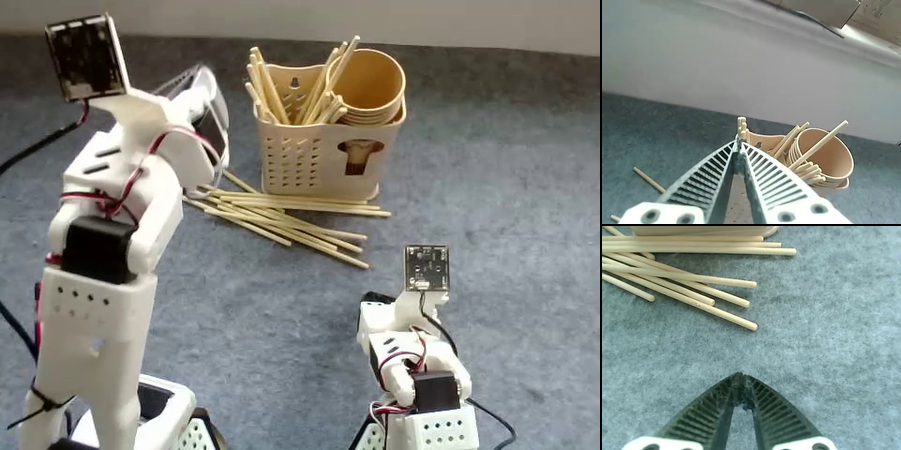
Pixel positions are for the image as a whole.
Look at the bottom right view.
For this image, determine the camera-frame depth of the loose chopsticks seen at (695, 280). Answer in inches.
approximately 7.0in
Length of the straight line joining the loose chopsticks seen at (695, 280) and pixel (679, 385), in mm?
approximately 87mm
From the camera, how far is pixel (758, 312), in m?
approximately 0.166m
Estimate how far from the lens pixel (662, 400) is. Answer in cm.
approximately 15.3cm
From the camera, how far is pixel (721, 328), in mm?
approximately 166mm
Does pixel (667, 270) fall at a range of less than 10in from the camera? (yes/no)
yes
